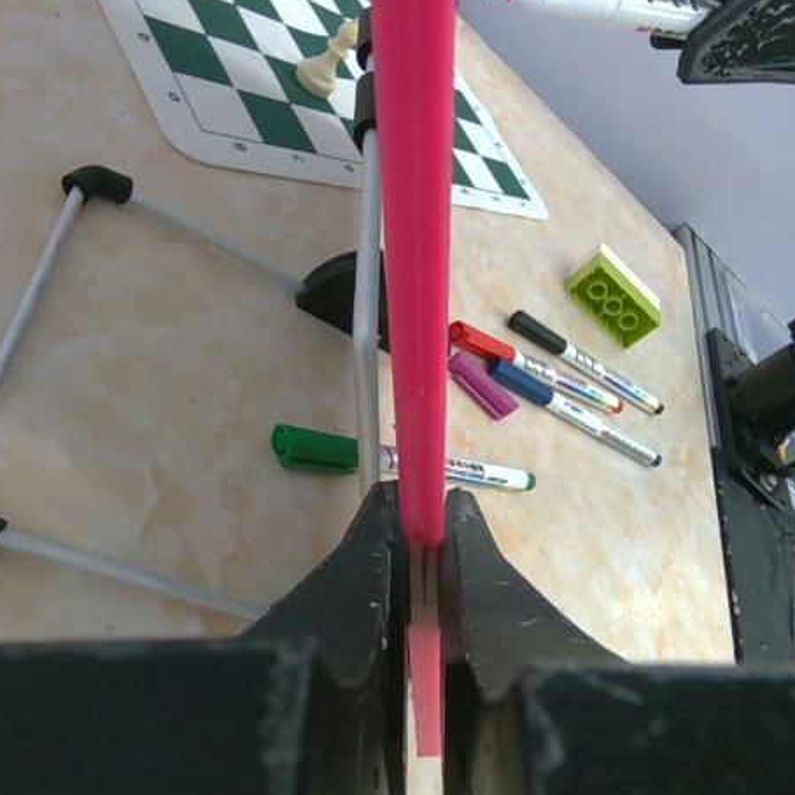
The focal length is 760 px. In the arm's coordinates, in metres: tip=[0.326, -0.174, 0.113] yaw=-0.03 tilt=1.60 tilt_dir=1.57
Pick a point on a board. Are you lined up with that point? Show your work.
Board: at (216, 44)
Where the gripper would land if it went straight down: (200, 682)
Offset right in the picture ≈ -0.067 m, after correcting for the viewing angle (in raw pixels, the point is right of the landing spot)
Offset up in the picture ≈ 0.320 m
Picture right, in the arm's axes = (cos(yaw), sin(yaw)) = (cos(-0.03), sin(-0.03)) = (1.000, -0.030)
Picture up, in the arm's axes = (-sin(yaw), cos(yaw)) = (0.030, 1.000)
Move = offset right × picture right + offset up × picture up = -0.067 × (1.000, -0.030) + 0.320 × (0.030, 1.000) = (-0.057, 0.322) m
New position = tip + move = (0.326, -0.174) + (-0.057, 0.322) = (0.269, 0.148) m
Length of the move = √((-0.057)² + 0.322²) = 0.327 m
Lined up (within 0.02 m)? 0.327 ≥ 0.02, so no
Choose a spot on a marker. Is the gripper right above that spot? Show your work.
Marker: at (550, 342)
Where the gripper would land if it went straight down: (200, 682)
Offset right in the picture ≈ 0.170 m
Offset up in the picture ≈ 0.252 m
Picture right, in the arm's axes = (cos(yaw), sin(yaw)) = (cos(-0.03), sin(-0.03)) = (1.000, -0.030)
Picture up, in the arm's axes = (-sin(yaw), cos(yaw)) = (0.030, 1.000)
Move = offset right × picture right + offset up × picture up = 0.170 × (1.000, -0.030) + 0.252 × (0.030, 1.000) = (0.178, 0.247) m
New position = tip + move = (0.326, -0.174) + (0.178, 0.247) = (0.504, 0.073) m
Length of the move = √(0.178² + 0.247²) = 0.304 m
Lined up (within 0.02 m)? 0.304 ≥ 0.02, so no
